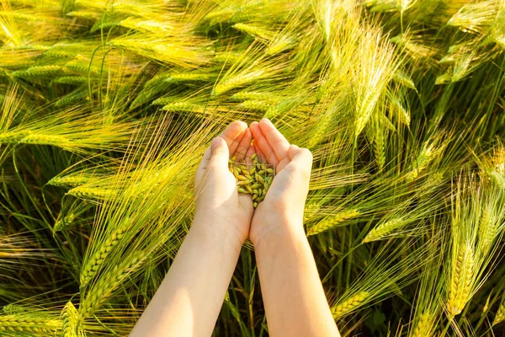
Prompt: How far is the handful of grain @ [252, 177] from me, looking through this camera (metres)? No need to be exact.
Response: Around 0.89 m.

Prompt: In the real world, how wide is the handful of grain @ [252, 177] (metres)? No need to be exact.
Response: It's about 0.06 m across.

